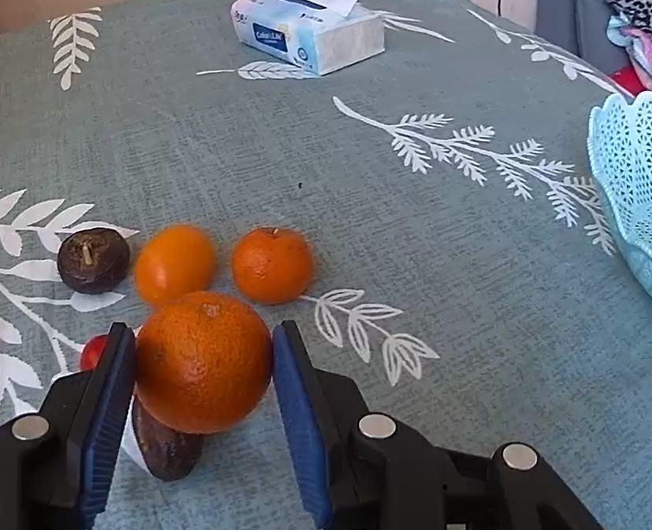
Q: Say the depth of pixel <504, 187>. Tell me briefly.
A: The estimated depth of pixel <504, 187> from the camera is 30.8 centimeters.
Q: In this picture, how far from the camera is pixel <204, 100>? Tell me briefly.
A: From where the picture was taken, pixel <204, 100> is about 36.1 centimeters away.
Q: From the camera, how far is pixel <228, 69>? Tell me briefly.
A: Pixel <228, 69> has a depth from the camera of 40.5 centimeters.
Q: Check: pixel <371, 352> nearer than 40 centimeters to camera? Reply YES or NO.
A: YES
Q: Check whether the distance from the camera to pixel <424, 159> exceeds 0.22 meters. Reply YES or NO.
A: YES
